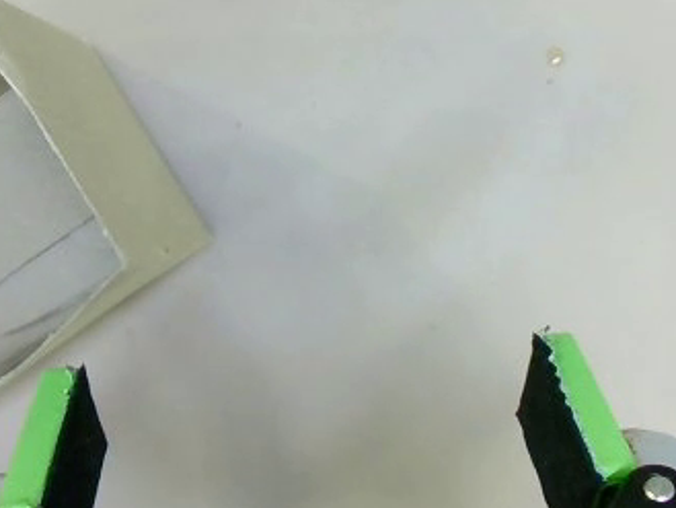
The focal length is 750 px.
Q: Any idea how far the spot at [171, 498] is from the spot at [574, 375]? Measure in inches. Leave out the unit.
A: 6.6
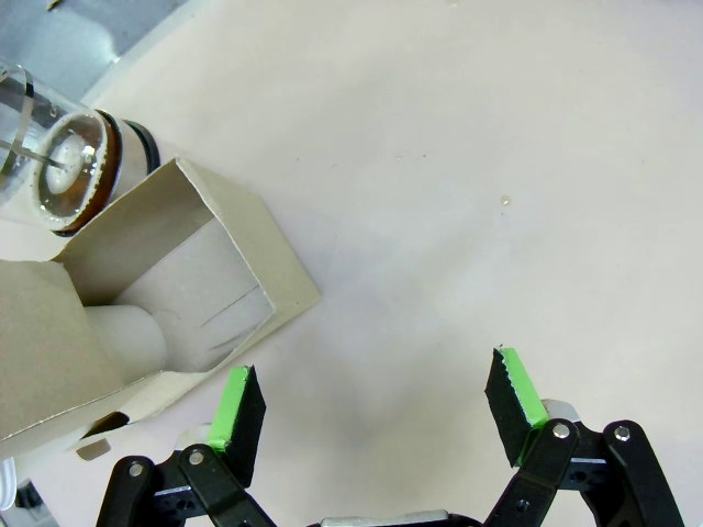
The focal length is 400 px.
Q: Any idea how far the spot at [559, 220] is from the spot at [446, 342]? Measure in inches. Leave out the unit.
A: 4.1
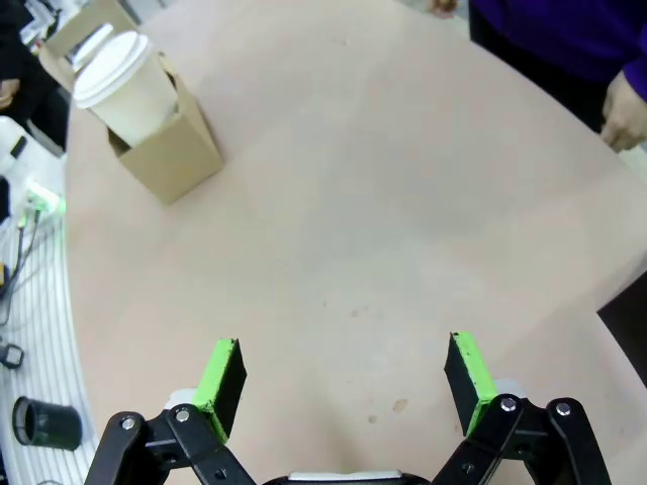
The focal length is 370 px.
Q: Any idea how far the spot at [458, 141] is from the spot at [485, 258]? Measure in inches. Leave out the unit.
A: 4.9
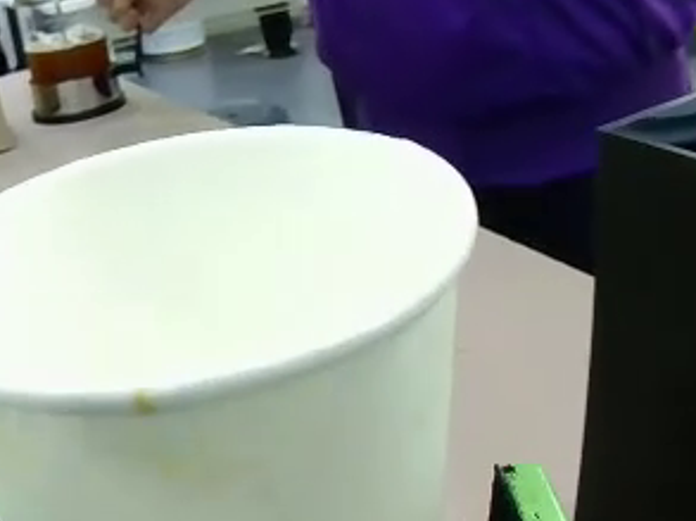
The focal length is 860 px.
Q: Any idea how far the spot at [640, 446] is from the spot at [602, 210]? Measure in inches. Leave out the unit.
A: 2.7
